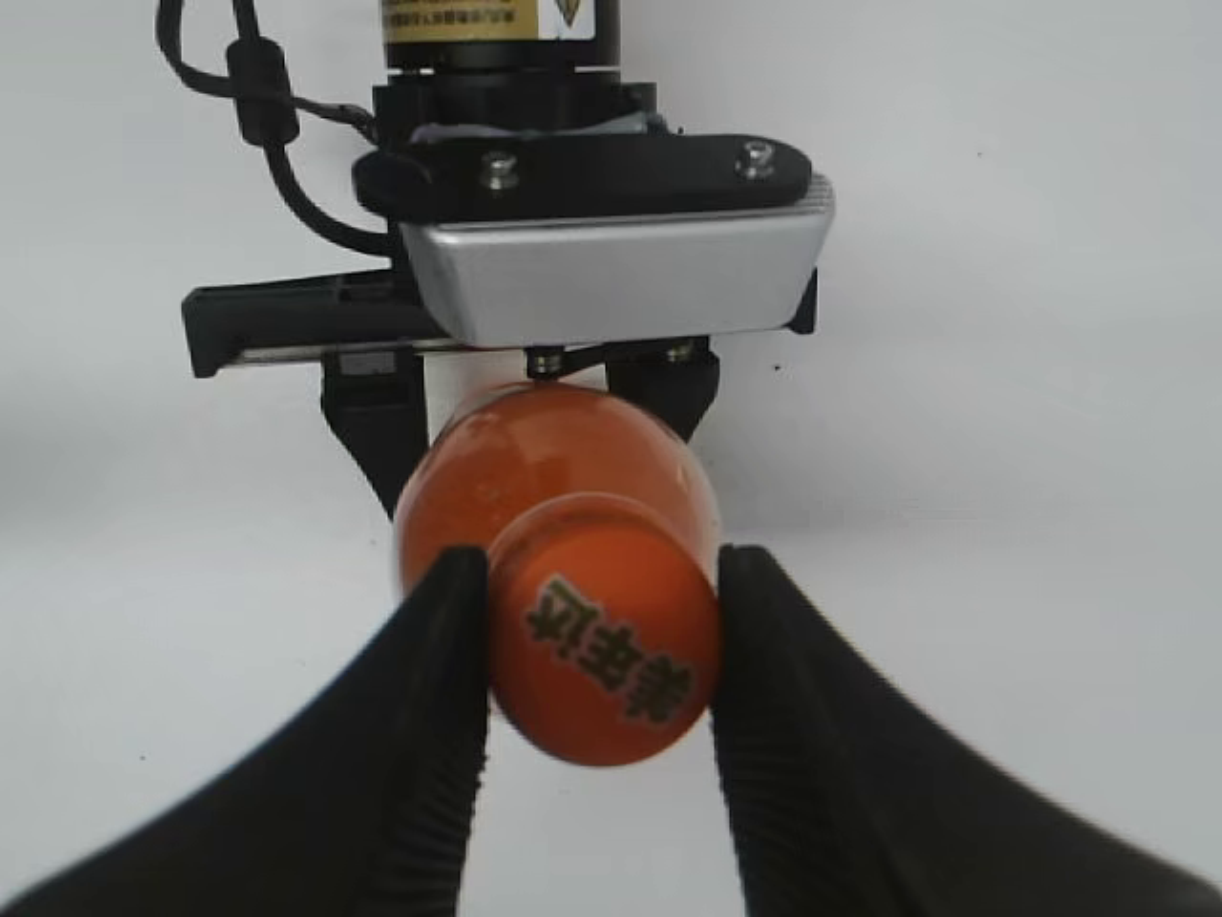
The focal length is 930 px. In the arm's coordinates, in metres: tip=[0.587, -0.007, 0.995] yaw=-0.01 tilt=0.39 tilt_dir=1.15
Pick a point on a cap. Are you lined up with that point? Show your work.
Cap: at (602, 656)
Spot straight below the gripper: (606, 622)
Error right in the picture: about -0.003 m
Error up in the picture: about 0.000 m
Picture right, in the arm's axes = (cos(yaw), sin(yaw)) = (cos(-0.01), sin(-0.01)) = (1.000, -0.010)
Picture up, in the arm's axes = (-sin(yaw), cos(yaw)) = (0.010, 1.000)
Move = error right * picture right + error up * picture up = -0.003 * (1.000, -0.010) + 0.000 * (0.010, 1.000) = (-0.003, 0.000) m
Target = tip + move = (0.587, -0.007) + (-0.003, 0.000) = (0.584, -0.007) m
Distance to move = sqrt((-0.003)^2 + 0.000^2) = 0.003 m
Lined up (within 0.02 m)? 0.003 < 0.02, so yes
